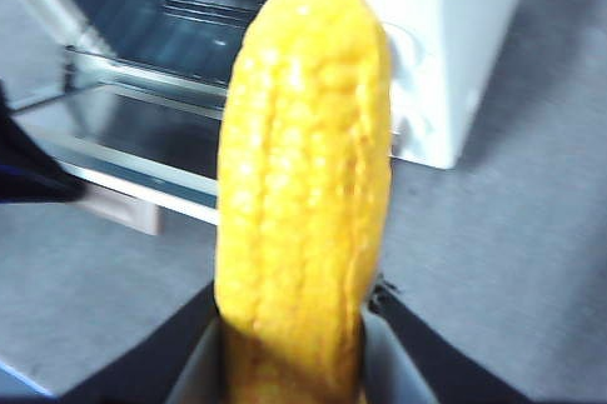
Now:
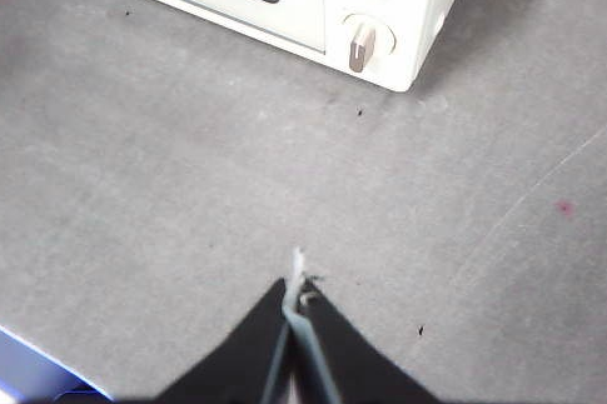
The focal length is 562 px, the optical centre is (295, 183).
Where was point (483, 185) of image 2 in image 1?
[545, 252]
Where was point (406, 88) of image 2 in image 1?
[451, 164]
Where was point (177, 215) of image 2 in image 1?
hidden
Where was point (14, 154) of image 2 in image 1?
[107, 264]
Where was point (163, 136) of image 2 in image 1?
hidden
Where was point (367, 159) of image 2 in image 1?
[423, 237]
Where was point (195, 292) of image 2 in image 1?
hidden
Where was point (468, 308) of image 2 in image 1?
[545, 382]
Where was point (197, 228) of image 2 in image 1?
hidden
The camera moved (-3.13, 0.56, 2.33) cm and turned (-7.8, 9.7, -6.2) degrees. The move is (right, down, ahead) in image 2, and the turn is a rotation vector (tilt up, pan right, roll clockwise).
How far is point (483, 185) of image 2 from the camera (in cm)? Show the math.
Same point in image 1: (545, 252)
Lens distortion: small
Without the rotation = (545, 252) rotated by (7.8, -9.7, 6.2) degrees = (432, 193)
Disparity in x = 432 - 483 = -51 px
Pixels from centre = 432 - 295 = 137 px
Depth = (focal length × move right - pixels from centre × move ahead) / disparity = (562 × (-3.13) - 137 × 2.33) / (-51) = (-1759.06 - 319.21) / (-51) = -2078.27 / (-51) = 40.8 cm
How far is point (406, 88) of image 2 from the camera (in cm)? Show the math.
Same point in image 1: (451, 164)
Lens distortion: small
Without the rotation = (451, 164) rotated by (7.8, -9.7, 6.2) degrees = (359, 100)
Disparity in x = 359 - 406 = -47 px
Pixels from centre = 359 - 295 = 64 px
Depth = (focal length × move right - pixels from centre × move ahead) / disparity = (562 × (-3.13) - 64 × 2.33) / (-47) = (-1759.06 - 149.12) / (-47) = -1908.18 / (-47) = 40.6 cm
